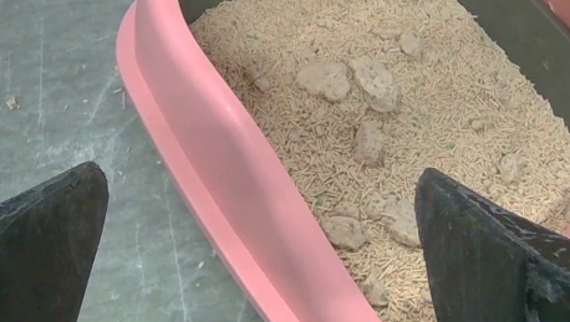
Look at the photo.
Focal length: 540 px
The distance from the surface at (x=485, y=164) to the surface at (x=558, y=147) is 57 mm.
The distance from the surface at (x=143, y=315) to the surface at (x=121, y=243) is 48 mm.
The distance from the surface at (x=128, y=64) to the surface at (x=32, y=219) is 226 mm.
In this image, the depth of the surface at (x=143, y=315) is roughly 340 mm.
